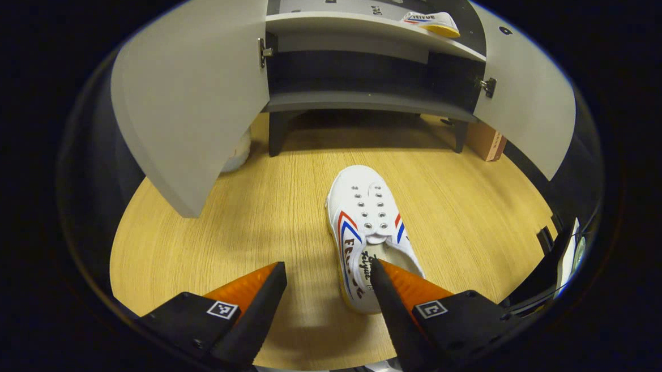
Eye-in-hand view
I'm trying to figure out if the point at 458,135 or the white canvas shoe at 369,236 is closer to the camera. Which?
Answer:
The white canvas shoe at 369,236
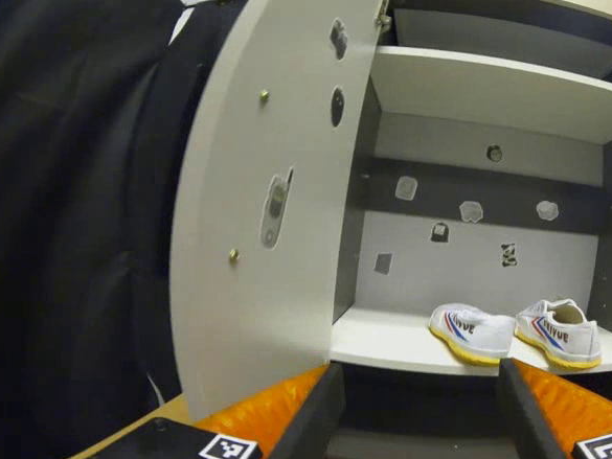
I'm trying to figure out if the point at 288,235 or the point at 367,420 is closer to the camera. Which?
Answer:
The point at 288,235
